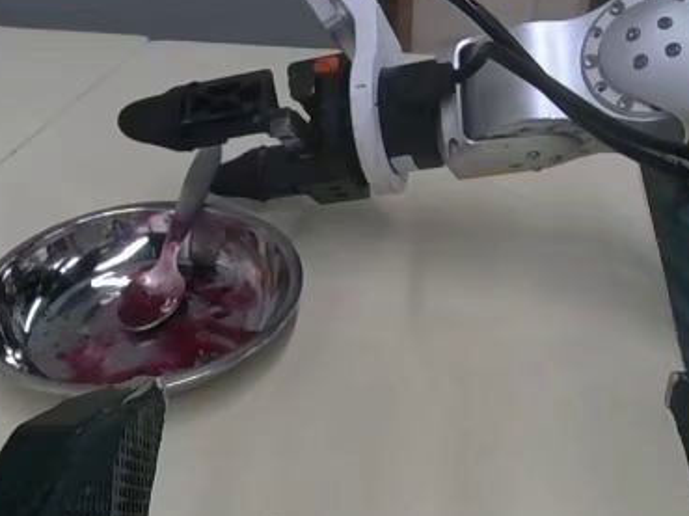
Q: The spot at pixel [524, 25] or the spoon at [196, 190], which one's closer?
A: the spot at pixel [524, 25]
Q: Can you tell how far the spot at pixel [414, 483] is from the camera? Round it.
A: 25 cm
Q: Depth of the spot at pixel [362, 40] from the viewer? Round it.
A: 32 cm
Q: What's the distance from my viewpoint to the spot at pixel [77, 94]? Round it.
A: 56 cm
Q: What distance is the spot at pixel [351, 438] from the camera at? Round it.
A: 27 cm
